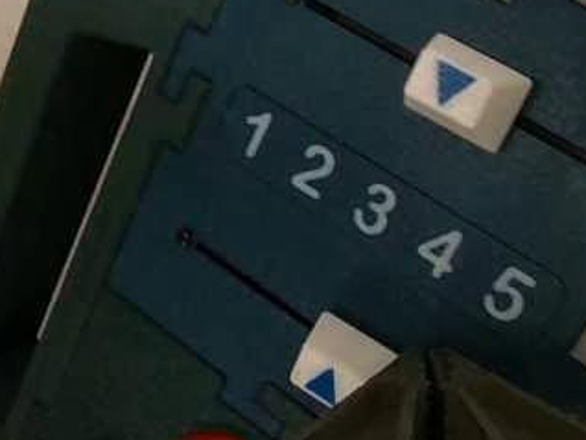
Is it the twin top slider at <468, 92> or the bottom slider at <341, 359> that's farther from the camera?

The bottom slider sits farther back.

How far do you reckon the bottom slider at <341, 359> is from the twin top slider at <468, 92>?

Somewhere around 6 centimeters.

